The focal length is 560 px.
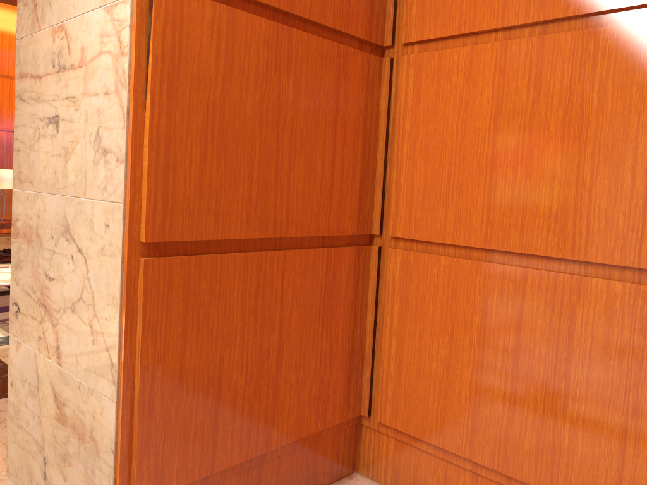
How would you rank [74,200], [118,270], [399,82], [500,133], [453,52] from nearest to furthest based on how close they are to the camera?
[118,270]
[74,200]
[500,133]
[453,52]
[399,82]

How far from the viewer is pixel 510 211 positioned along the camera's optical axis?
6.53 feet

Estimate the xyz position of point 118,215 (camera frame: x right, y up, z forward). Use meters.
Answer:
(-0.61, 0.02, 1.66)

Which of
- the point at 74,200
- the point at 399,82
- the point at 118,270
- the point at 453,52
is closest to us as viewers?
the point at 118,270

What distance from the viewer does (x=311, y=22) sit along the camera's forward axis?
209 cm

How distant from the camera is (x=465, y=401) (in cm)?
211

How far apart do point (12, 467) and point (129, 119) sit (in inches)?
64.2

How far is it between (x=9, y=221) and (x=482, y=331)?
774 cm

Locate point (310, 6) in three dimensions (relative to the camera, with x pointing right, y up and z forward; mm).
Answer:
(-47, 781, 2047)

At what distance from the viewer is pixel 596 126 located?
1.79m

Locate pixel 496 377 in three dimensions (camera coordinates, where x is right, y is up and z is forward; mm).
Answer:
(627, -571, 2031)

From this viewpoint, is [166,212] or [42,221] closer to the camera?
[166,212]

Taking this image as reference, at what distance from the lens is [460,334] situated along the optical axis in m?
2.13

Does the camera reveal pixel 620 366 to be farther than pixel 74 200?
No

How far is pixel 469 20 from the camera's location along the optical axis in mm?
2100

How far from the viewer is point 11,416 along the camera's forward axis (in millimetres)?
2301

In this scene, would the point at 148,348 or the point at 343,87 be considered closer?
the point at 148,348

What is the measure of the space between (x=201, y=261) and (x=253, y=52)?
28.3 inches

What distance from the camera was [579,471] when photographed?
1.83 metres

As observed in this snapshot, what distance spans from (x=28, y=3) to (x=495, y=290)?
2072mm

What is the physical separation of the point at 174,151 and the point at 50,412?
1.10 meters

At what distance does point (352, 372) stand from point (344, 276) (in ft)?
1.42

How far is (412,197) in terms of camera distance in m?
2.28
